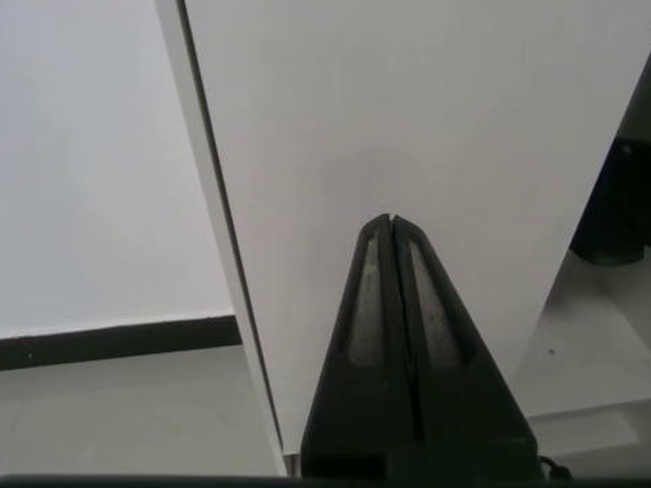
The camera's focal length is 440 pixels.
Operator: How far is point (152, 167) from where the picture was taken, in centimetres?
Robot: around 58.8 centimetres
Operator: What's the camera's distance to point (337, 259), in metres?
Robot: around 0.307 metres
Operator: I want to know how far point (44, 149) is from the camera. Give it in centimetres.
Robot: around 56.2 centimetres
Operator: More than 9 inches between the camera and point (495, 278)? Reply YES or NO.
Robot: YES
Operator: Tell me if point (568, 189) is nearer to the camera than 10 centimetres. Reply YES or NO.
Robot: NO
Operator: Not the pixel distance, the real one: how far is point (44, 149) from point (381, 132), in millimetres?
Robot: around 487 millimetres
